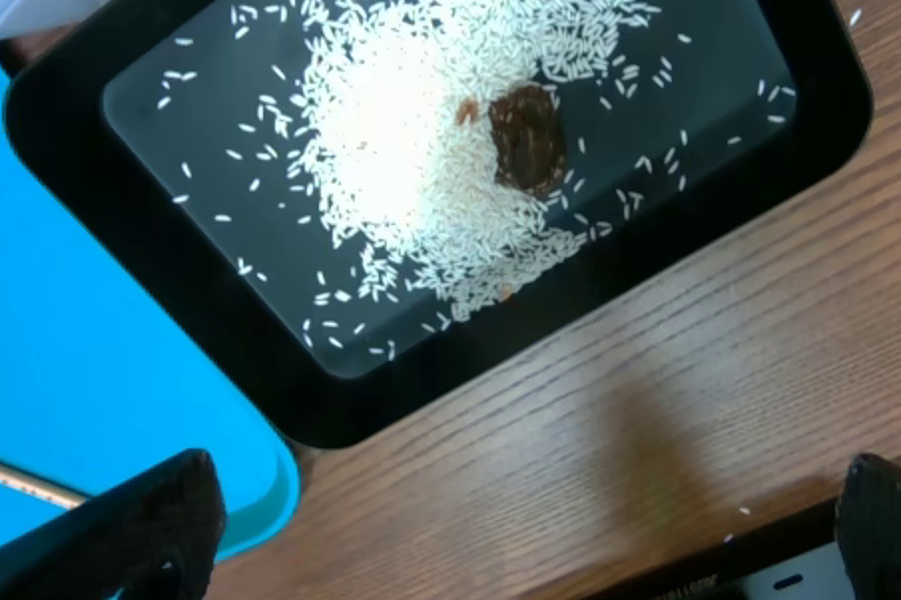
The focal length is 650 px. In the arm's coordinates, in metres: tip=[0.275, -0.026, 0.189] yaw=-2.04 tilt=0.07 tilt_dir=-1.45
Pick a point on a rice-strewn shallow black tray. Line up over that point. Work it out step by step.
Rice-strewn shallow black tray: pixel (764, 96)
Going straight down, the gripper lands at: (502, 168)
Error right in the picture ~ 0.110 m
Error up in the picture ~ 0.027 m
Picture right, in the arm's axes = (cos(yaw), sin(yaw)) = (cos(-2.04), sin(-2.04)) = (-0.452, -0.892)
Picture up, in the arm's axes = (-sin(yaw), cos(yaw)) = (0.892, -0.452)
Move = error right * picture right + error up * picture up = 0.110 * (-0.452, -0.892) + 0.027 * (0.892, -0.452) = (-0.026, -0.110) m
New position = tip + move = (0.275, -0.026) + (-0.026, -0.110) = (0.249, -0.136) m
Length of the move = sqrt((-0.026)**2 + (-0.110)**2) = 0.113 m
Already lined up (within 0.02 m)? 0.113 >= 0.02, so no
